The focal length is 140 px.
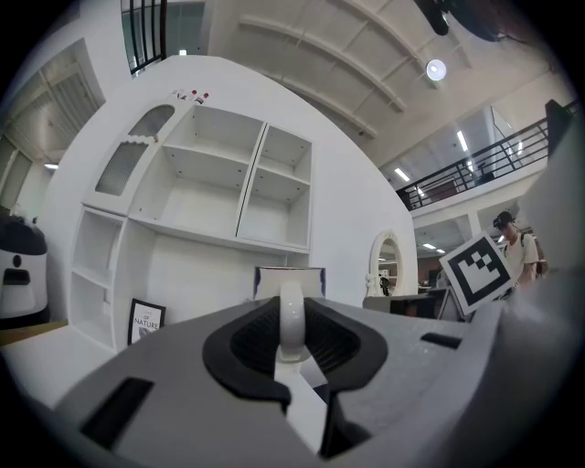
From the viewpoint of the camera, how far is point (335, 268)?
889 millimetres

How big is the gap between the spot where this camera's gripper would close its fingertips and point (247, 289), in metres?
0.627

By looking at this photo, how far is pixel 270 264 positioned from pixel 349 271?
586 millimetres

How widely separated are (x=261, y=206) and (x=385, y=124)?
607.3 centimetres

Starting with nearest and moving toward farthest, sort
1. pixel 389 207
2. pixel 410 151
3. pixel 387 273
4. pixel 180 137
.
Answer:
1. pixel 180 137
2. pixel 387 273
3. pixel 389 207
4. pixel 410 151

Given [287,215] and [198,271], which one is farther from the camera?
[287,215]

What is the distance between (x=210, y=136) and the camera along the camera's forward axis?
2.219 feet

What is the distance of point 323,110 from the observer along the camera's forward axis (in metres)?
3.654

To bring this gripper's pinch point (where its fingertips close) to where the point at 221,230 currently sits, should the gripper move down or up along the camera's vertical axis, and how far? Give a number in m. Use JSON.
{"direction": "up", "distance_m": 0.058}

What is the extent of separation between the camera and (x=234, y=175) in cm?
60.0

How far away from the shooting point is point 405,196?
11.636ft

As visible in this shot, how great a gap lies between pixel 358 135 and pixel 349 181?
5065 millimetres

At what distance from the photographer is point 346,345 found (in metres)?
0.059

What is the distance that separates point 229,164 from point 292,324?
62.0 cm

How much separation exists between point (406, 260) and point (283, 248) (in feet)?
5.523

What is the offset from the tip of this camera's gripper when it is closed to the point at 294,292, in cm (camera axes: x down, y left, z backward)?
(-0.5, 0.6, 0.5)

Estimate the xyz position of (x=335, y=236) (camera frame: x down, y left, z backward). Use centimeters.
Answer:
(3.2, -29.6, -94.1)

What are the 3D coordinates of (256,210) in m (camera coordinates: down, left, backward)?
(-0.117, 0.201, -0.749)

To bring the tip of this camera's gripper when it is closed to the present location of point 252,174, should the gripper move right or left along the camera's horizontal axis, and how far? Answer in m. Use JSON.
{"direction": "left", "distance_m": 0.169}

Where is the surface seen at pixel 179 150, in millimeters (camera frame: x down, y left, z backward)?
(-335, 464, -425)

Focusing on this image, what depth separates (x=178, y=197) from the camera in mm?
587

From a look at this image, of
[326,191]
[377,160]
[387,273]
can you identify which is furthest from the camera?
[377,160]

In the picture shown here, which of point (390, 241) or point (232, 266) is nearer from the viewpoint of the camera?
point (232, 266)

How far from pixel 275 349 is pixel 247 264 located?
0.626 m

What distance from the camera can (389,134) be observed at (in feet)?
12.398

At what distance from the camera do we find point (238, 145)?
75.9 centimetres

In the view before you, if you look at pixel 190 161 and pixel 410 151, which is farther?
pixel 410 151
